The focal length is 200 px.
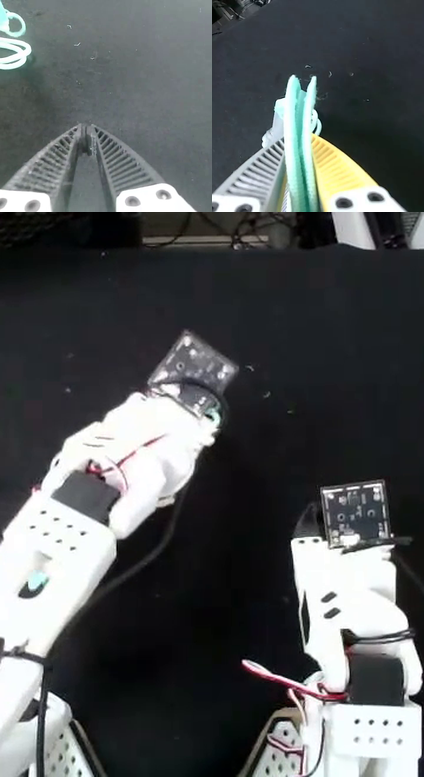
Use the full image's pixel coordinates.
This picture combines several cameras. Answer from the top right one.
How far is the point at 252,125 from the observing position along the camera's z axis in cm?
28.9

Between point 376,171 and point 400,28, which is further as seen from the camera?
point 400,28

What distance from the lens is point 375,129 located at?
0.26m

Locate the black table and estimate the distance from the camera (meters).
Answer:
(395, 67), 0.290 meters

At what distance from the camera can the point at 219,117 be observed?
0.31m

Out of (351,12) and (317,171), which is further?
(351,12)

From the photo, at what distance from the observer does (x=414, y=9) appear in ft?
1.10

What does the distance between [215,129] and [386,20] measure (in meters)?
0.33

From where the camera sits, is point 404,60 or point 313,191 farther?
point 404,60

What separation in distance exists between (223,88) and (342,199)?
0.32 m

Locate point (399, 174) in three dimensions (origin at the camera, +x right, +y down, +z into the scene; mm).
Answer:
(91, 76, 224)

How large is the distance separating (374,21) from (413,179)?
0.25 meters

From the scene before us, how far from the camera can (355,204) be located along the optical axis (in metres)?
0.07

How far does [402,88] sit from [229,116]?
255 mm

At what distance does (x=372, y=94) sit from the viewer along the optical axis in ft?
0.90

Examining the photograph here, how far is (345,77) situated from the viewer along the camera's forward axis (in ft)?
0.97

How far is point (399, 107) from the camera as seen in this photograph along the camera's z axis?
26.2cm

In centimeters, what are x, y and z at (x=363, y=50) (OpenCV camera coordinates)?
(7.2, -8.7, 31.5)

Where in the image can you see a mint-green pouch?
(300,99)
